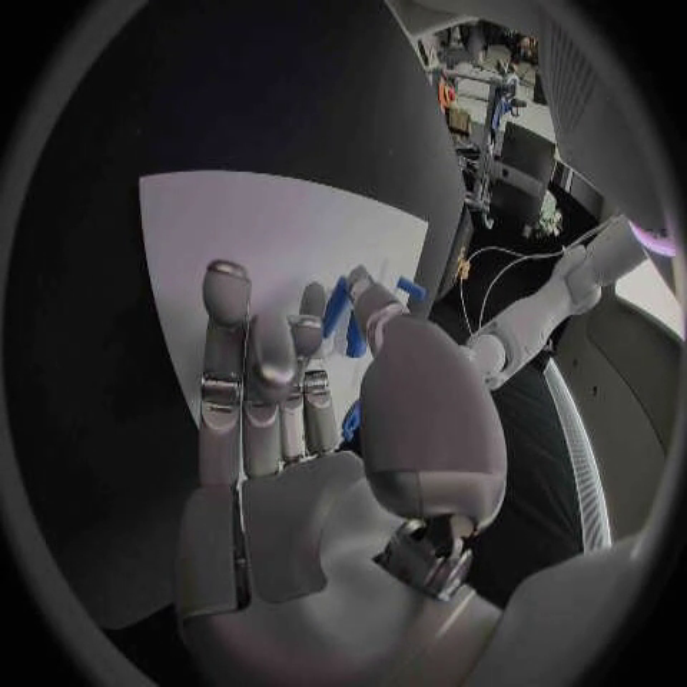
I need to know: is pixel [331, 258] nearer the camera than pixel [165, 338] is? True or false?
False
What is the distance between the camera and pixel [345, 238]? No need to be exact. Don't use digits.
Seventeen centimetres
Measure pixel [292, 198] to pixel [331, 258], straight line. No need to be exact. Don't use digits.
Six centimetres
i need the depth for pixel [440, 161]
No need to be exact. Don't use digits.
Twenty-six centimetres
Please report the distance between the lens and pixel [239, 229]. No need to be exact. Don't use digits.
Nine centimetres
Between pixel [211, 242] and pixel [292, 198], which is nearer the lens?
Pixel [211, 242]
